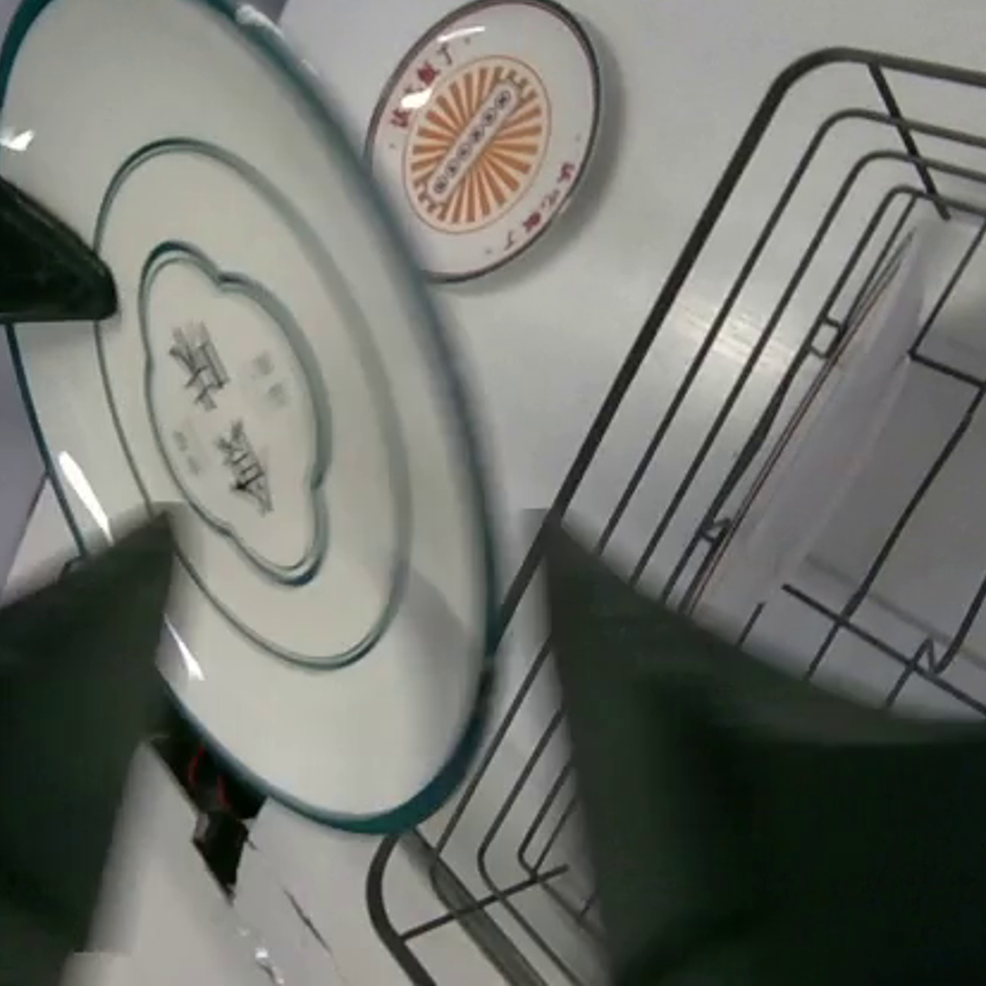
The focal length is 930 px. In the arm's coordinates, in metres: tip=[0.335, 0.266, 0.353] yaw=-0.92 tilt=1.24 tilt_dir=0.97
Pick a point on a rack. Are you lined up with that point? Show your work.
Rack: at (960, 586)
Going straight down, the gripper lands at: (421, 546)
Error right in the image: about 0.020 m
Error up in the image: about 0.008 m, ignoring height (the point only appears below the landing spot because of the viewpoint)
Image right, in the arm's axes = (cos(yaw), sin(yaw)) = (cos(-0.92), sin(-0.92)) = (0.606, -0.796)
Image up, in the arm's axes = (-sin(yaw), cos(yaw)) = (0.796, 0.606)
Move = error right * image right + error up * image up = 0.020 * (0.606, -0.796) + 0.008 * (0.796, 0.606) = (0.018, -0.011) m
New position = tip + move = (0.335, 0.266) + (0.018, -0.011) = (0.353, 0.255) m
Distance to move = sqrt(0.018^2 + (-0.011)^2) = 0.021 m
Lined up (within 0.02 m)? 0.021 >= 0.02, so no
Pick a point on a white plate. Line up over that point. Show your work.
White plate: at (817, 454)
Going straight down, the gripper lands at: (421, 546)
Error right in the image: about -0.028 m, ignoring height (the point only appears right of the landing spot because of the viewpoint)
Error up in the image: about 0.068 m
Image right, in the arm's axes = (cos(yaw), sin(yaw)) = (cos(-0.92), sin(-0.92)) = (0.606, -0.796)
Image up, in the arm's axes = (-sin(yaw), cos(yaw)) = (0.796, 0.606)
Move = error right * image right + error up * image up = -0.028 * (0.606, -0.796) + 0.068 * (0.796, 0.606) = (0.037, 0.063) m
New position = tip + move = (0.335, 0.266) + (0.037, 0.063) = (0.372, 0.329) m
Distance to move = sqrt(0.037^2 + 0.063^2) = 0.073 m
Lined up before moving (within 0.02 m)? 0.073 >= 0.02, so no
